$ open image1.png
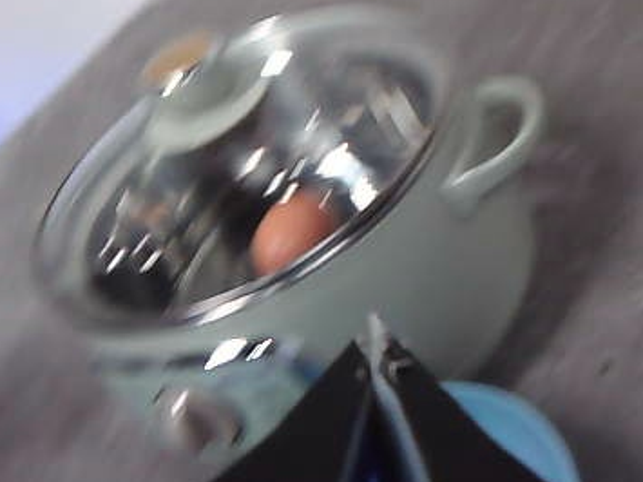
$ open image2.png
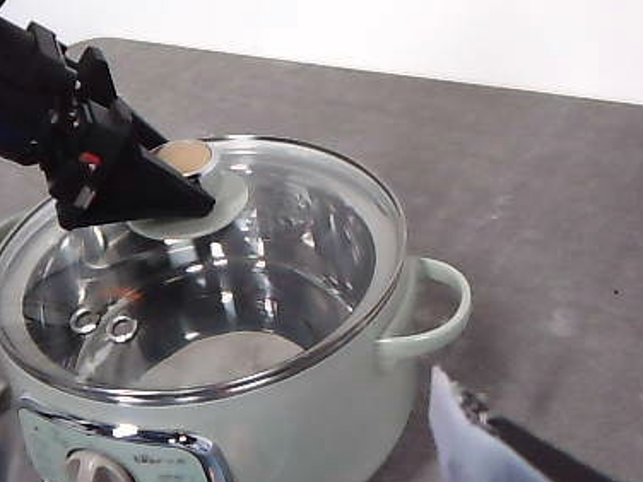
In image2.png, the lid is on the left.
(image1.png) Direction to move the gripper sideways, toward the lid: left.
